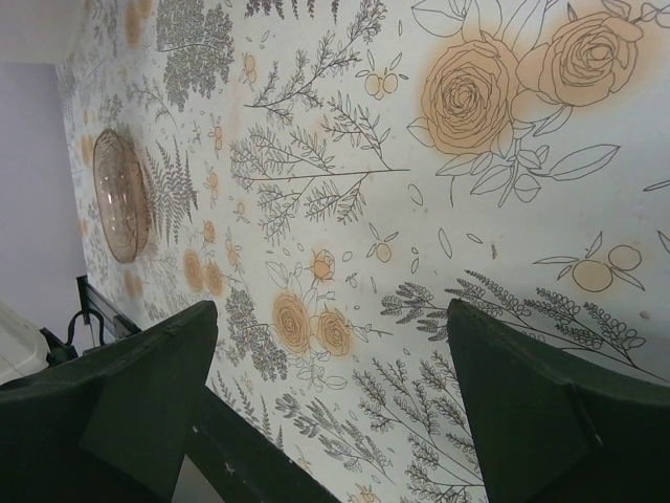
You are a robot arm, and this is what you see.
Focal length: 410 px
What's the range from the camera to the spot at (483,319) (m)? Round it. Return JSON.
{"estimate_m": 0.12}

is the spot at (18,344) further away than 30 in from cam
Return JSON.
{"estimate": false}

